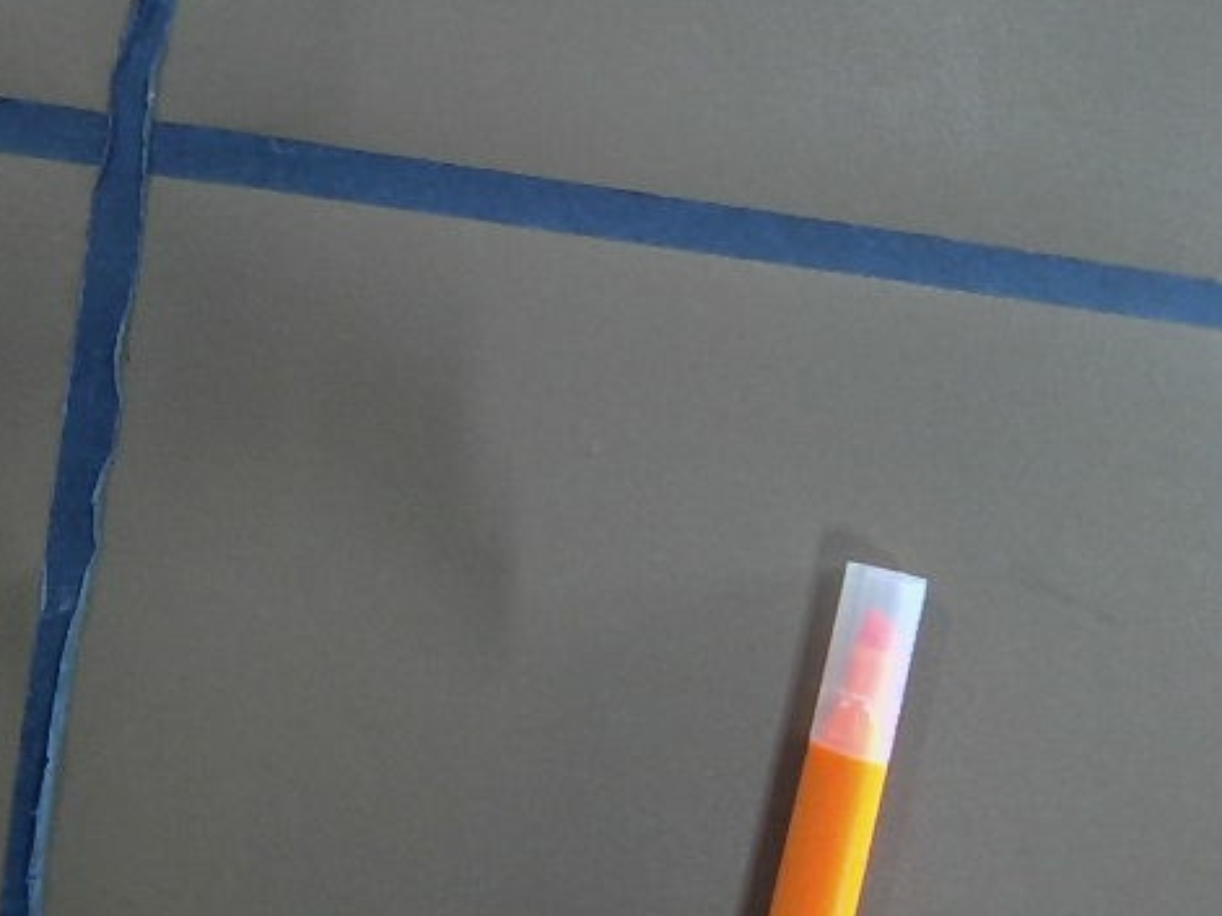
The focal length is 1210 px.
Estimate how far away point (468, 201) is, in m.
0.227
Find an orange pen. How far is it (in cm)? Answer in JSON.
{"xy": [862, 688], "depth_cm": 22.7}
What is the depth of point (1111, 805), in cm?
24.5
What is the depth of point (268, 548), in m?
0.220
